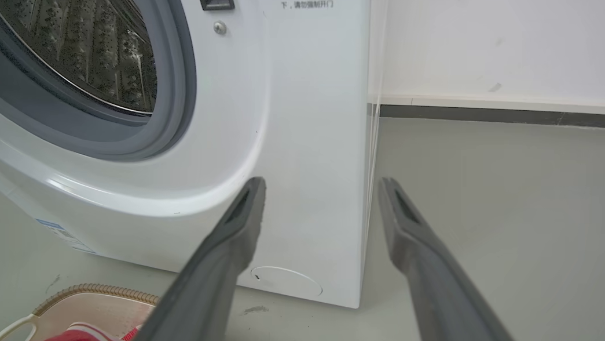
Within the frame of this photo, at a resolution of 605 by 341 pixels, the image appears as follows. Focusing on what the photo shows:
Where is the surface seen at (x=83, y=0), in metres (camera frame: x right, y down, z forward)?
(-0.422, -0.327, 0.548)

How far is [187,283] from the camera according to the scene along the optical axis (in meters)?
0.070

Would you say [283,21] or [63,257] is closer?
[283,21]

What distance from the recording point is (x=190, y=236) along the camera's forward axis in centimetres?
40.4

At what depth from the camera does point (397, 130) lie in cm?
81.0

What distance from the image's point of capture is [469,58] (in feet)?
2.243

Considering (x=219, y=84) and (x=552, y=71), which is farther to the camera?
(x=552, y=71)

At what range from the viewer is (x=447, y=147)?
73.1cm

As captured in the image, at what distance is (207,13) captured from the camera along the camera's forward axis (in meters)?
0.194

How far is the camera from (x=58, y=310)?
1.350ft

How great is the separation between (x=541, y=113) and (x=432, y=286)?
0.905 meters

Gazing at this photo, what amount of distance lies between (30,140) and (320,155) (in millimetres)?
395

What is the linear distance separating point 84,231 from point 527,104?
102.6 centimetres

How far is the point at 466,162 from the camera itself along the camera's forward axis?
68.6 centimetres

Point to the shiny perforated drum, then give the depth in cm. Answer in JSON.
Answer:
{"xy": [75, 39], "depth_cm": 53.1}

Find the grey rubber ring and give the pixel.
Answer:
(176, 79)

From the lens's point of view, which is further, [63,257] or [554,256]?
[63,257]

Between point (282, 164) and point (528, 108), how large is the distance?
0.780 meters

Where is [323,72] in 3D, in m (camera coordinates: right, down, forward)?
(0.013, -0.062, 0.181)
